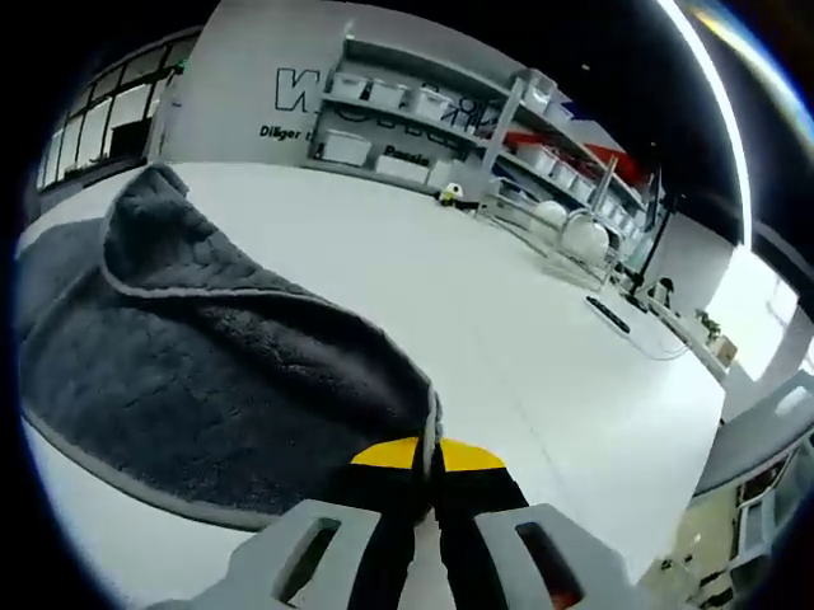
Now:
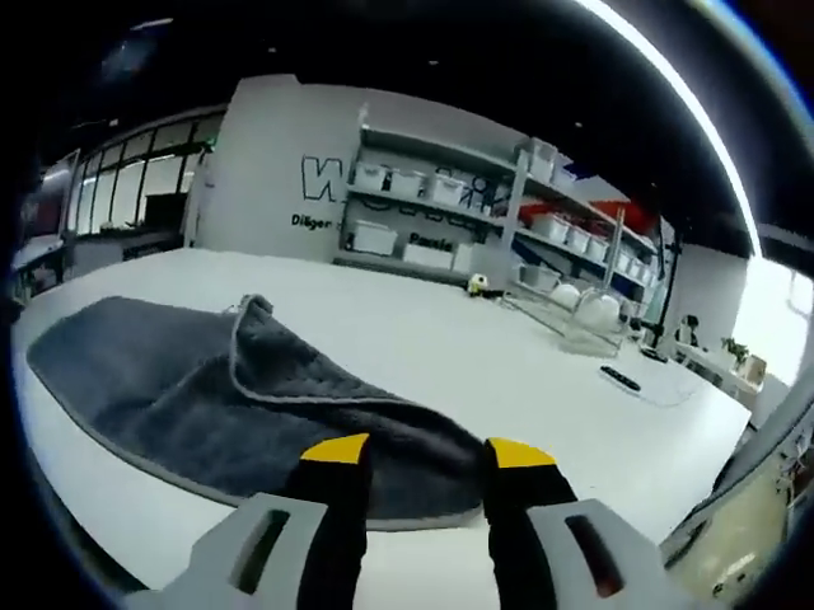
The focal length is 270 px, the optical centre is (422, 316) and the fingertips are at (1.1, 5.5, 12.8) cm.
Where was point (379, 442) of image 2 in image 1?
[259, 370]
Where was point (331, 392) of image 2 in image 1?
[209, 280]
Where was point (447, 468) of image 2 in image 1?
[369, 422]
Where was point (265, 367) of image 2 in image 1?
[146, 251]
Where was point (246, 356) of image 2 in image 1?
[123, 233]
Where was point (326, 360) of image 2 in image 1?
[223, 240]
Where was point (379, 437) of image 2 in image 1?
[258, 361]
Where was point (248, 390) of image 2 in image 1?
[119, 282]
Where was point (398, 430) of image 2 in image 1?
[292, 348]
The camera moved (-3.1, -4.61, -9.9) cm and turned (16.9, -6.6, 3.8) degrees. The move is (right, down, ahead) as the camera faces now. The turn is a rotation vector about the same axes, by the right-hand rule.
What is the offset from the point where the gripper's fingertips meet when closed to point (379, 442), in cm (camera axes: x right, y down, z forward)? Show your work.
Same point in image 1: (259, 370)
Lens distortion: too large to triangulate
Depth: about 21.5 cm
Right of the camera: about -3.7 cm
Down from the camera: about 11.0 cm
From the fingertips = (right, down, depth) - fingertips = (-3.7, 11.0, 21.5) - (1.1, 5.5, 12.8) = (-4.8, 5.5, 8.7) cm
Is that point where the fingertips would close? no
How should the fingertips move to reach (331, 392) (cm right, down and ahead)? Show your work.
Same point in image 1: (209, 280)
Lens distortion: too large to triangulate
Depth: about 24.5 cm
Right of the camera: about -8.8 cm
Down from the camera: about 7.4 cm
From the fingertips = (right, down, depth) - fingertips = (-8.8, 7.4, 24.5) - (1.1, 5.5, 12.8) = (-9.9, 1.9, 11.7) cm
Is that point where the fingertips would close? no
